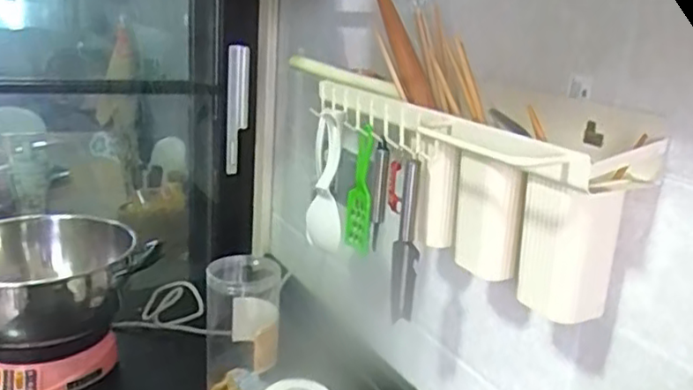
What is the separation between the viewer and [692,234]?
20.89 inches

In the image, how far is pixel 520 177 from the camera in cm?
60.7

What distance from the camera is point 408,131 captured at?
722 mm

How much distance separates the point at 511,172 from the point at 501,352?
0.765ft

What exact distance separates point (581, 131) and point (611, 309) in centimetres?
16.4

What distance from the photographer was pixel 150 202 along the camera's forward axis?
148.1 cm

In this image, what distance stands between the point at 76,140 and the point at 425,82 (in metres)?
1.914

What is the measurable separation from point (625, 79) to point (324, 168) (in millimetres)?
398

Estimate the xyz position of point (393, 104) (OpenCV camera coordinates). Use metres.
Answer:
(0.052, -0.099, 0.730)

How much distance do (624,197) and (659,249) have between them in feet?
0.169

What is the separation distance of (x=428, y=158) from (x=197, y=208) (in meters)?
0.858

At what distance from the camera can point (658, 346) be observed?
0.565m

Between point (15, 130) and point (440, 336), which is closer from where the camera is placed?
point (440, 336)

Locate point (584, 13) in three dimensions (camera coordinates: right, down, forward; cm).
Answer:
(21.8, -16.5, 60.6)

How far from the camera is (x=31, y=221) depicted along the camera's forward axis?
3.527 feet

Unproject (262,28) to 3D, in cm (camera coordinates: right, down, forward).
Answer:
(-15.2, -30.0, 119.7)

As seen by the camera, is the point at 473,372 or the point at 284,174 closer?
the point at 473,372

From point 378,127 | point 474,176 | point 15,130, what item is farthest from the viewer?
point 15,130

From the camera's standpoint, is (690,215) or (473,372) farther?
(473,372)

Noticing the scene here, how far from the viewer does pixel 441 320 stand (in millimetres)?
848

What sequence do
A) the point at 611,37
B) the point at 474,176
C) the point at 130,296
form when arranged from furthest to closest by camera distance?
the point at 130,296
the point at 474,176
the point at 611,37

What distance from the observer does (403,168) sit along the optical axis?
2.391 feet

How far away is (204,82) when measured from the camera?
136.9cm
